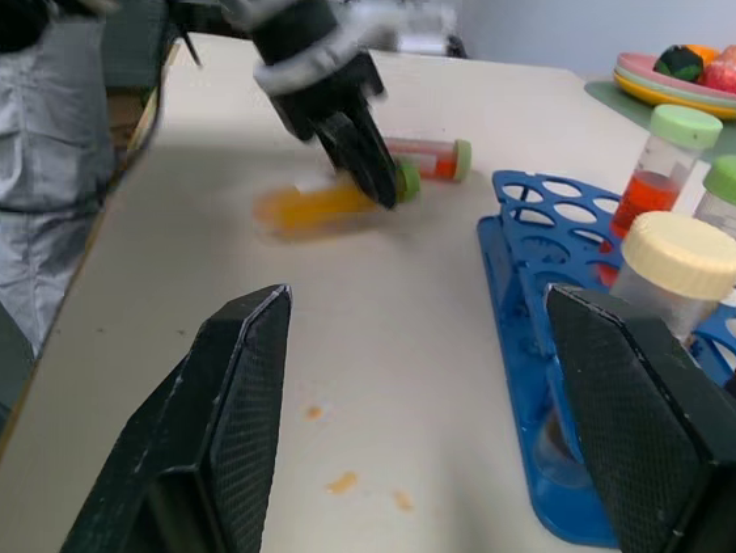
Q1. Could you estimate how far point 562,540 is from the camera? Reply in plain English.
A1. I'd say 196 millimetres.

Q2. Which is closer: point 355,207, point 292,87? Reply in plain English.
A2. Point 292,87, I think.

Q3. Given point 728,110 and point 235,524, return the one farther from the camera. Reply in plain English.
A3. Point 728,110 is more distant.

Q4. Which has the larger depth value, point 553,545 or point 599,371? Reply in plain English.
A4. The farther one is point 553,545.

